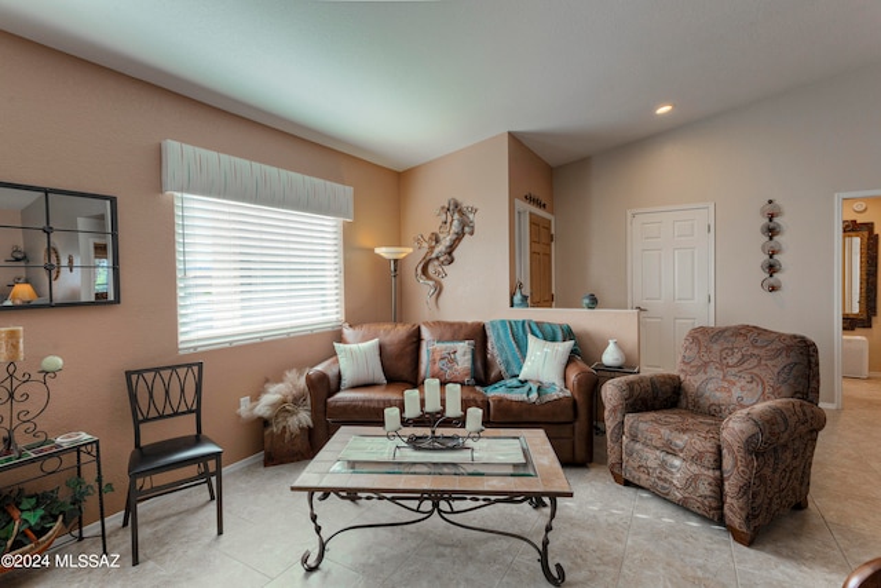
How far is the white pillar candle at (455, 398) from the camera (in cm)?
209.0
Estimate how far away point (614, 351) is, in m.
3.373
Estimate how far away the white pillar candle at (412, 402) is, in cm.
211.7
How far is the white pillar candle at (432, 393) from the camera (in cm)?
213.9
